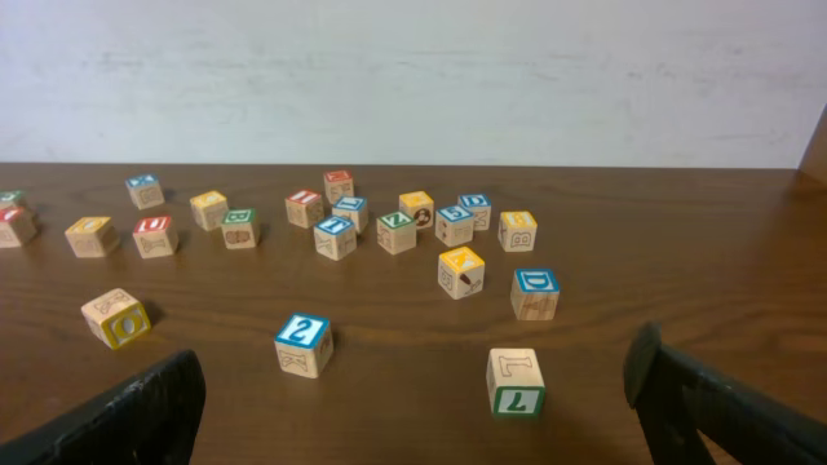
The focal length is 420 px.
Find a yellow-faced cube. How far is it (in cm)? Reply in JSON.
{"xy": [113, 311], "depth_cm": 31.1}
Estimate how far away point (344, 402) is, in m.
0.281
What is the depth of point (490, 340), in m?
0.329
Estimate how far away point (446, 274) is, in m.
0.369
